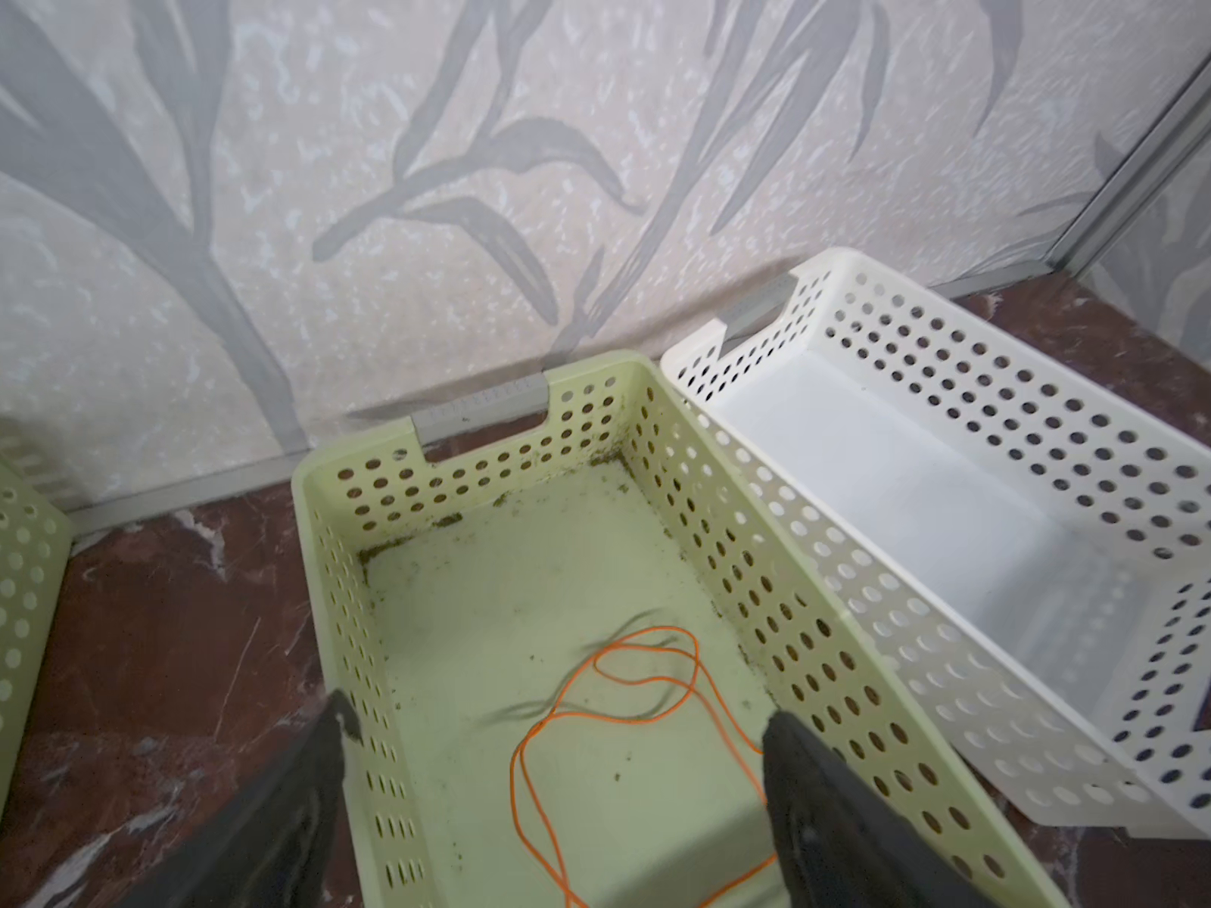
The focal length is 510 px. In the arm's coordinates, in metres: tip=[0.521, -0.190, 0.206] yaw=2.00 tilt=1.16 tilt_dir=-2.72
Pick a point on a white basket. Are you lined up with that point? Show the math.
White basket: pixel (1047, 550)
Spot straight below the gripper: (539, 842)
Error right in the picture ≈ 0.334 m
Error up in the picture ≈ 0.144 m
Picture right, in the arm's axes = (cos(yaw), sin(yaw)) = (cos(2.00), sin(2.00)) = (-0.416, 0.909)
Picture up, in the arm's axes = (-sin(yaw), cos(yaw)) = (-0.909, -0.416)
Move = error right · picture right + error up · picture up = 0.334 · (-0.416, 0.909) + 0.144 · (-0.909, -0.416) = (-0.270, 0.244) m
New position = tip + move = (0.521, -0.190) + (-0.270, 0.244) = (0.251, 0.054) m
Length of the move = √((-0.270)² + 0.244²) = 0.364 m
Lined up (within 0.02 m)? 0.364 ≥ 0.02, so no
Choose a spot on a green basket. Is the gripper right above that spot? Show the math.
Green basket: pixel (427, 645)
Spot straight below the gripper: (539, 842)
Error right in the picture ≈ -0.064 m
Error up in the picture ≈ 0.085 m
Picture right, in the arm's axes = (cos(yaw), sin(yaw)) = (cos(2.00), sin(2.00)) = (-0.416, 0.909)
Picture up, in the arm's axes = (-sin(yaw), cos(yaw)) = (-0.909, -0.416)
Move = error right · picture right + error up · picture up = -0.064 · (-0.416, 0.909) + 0.085 · (-0.909, -0.416) = (-0.051, -0.094) m
New position = tip + move = (0.521, -0.190) + (-0.051, -0.094) = (0.470, -0.284) m
Length of the move = √((-0.051)² + (-0.094)²) = 0.107 m
Lined up (within 0.02 m)? 0.107 ≥ 0.02, so no
